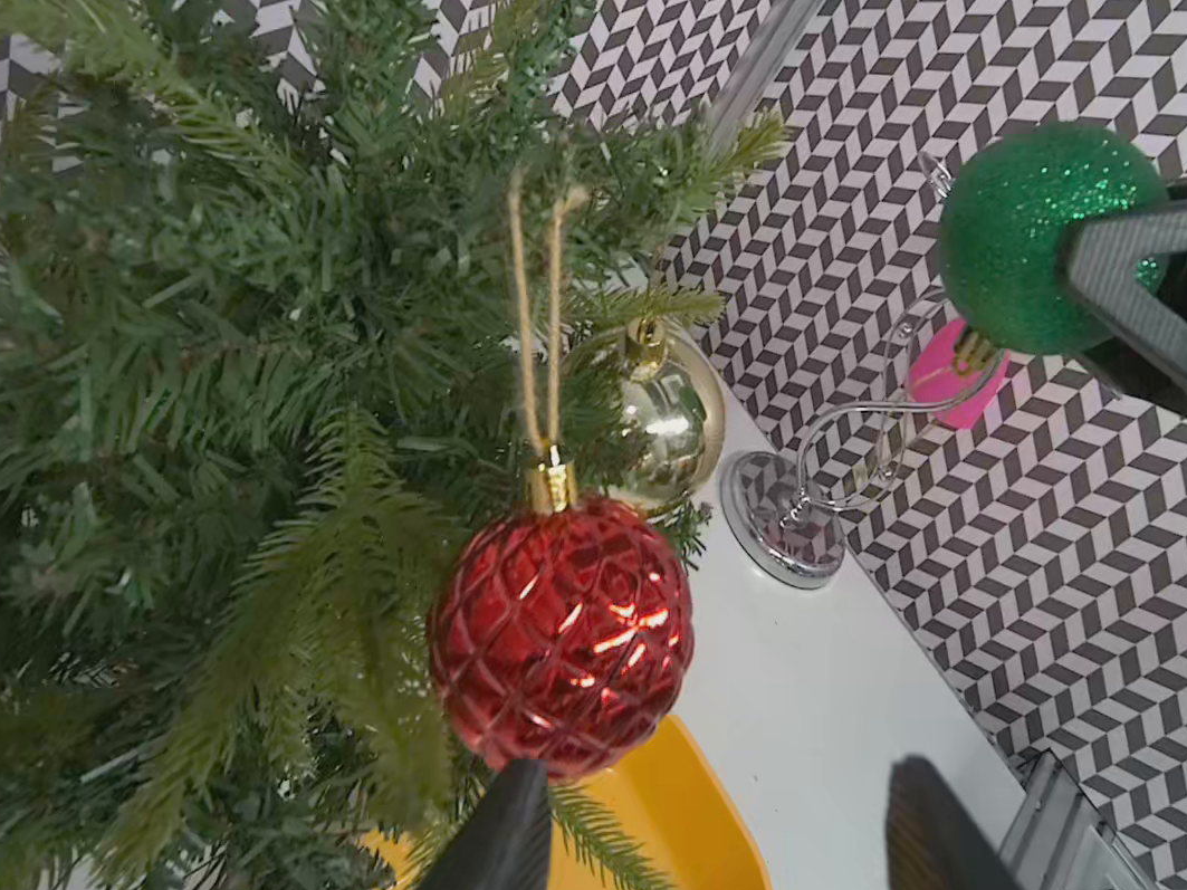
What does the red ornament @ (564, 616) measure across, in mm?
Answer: Roughly 52 mm.
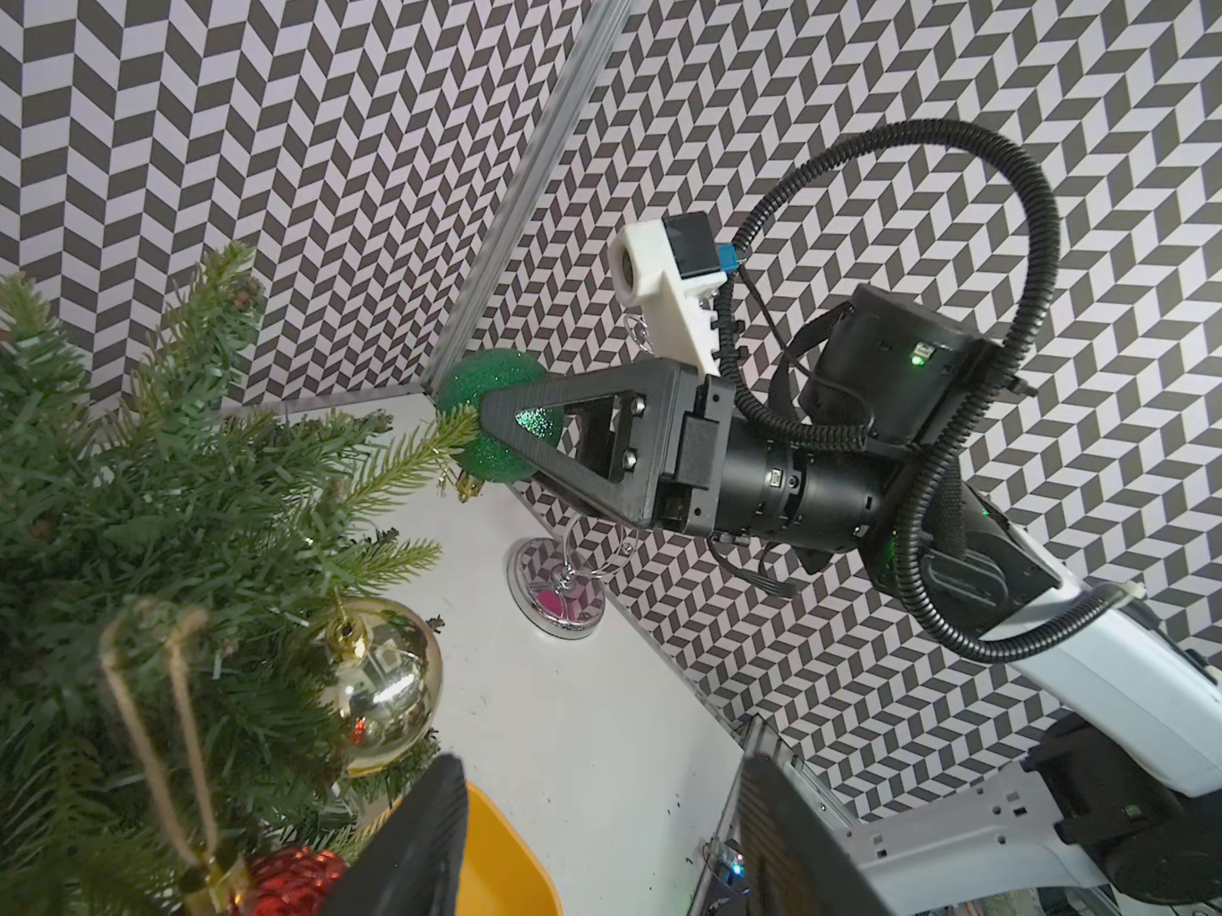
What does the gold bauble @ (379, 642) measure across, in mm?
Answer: Roughly 39 mm.
